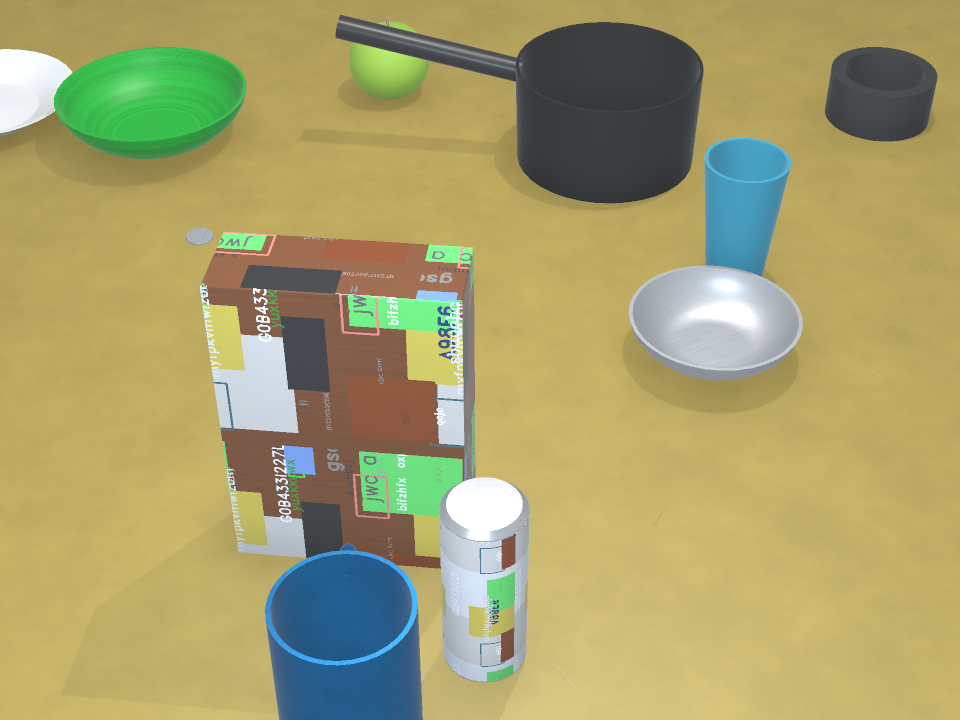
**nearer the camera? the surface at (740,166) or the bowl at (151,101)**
surface at (740,166)

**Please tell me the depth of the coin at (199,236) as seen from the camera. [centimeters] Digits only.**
135.0

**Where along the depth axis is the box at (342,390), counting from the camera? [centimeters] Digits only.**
95.3

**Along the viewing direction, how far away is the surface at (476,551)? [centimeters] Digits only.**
89.0

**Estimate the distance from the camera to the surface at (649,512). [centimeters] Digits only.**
108.6

